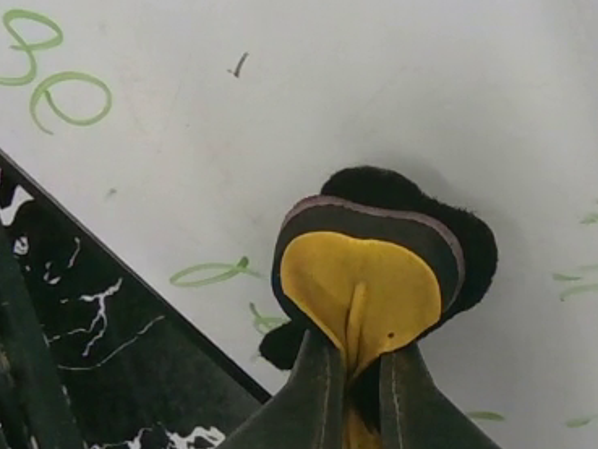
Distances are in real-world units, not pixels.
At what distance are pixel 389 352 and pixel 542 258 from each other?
43mm

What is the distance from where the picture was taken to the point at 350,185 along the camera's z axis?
0.133m

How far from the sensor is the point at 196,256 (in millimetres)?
190

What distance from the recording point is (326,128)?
15.0 cm

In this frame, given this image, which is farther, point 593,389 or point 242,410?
point 242,410

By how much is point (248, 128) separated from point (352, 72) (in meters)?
0.030

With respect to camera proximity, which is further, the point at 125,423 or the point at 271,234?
the point at 125,423

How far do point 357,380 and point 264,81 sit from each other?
66mm

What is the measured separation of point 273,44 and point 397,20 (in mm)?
28

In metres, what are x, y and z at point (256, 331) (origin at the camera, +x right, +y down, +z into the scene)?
(-0.011, 0.029, 0.195)

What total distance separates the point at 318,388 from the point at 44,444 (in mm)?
217

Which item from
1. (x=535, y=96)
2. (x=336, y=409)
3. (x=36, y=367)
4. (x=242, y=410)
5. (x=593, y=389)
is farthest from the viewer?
(x=36, y=367)

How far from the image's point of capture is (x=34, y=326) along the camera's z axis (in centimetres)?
28.8

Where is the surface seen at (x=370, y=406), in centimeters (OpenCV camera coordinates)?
(1.2, 3.1, 11.7)

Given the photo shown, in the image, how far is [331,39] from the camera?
5.48 inches

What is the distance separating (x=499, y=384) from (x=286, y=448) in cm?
9.7

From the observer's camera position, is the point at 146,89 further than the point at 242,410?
No

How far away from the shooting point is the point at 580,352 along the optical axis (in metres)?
0.150

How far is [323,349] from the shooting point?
126 mm

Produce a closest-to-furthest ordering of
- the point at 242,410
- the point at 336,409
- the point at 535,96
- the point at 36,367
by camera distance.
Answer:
the point at 336,409 → the point at 535,96 → the point at 242,410 → the point at 36,367

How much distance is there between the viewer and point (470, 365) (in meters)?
0.166

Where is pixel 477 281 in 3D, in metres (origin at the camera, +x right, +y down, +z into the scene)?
(0.036, 0.011, 0.137)

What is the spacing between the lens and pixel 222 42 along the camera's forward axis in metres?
0.151
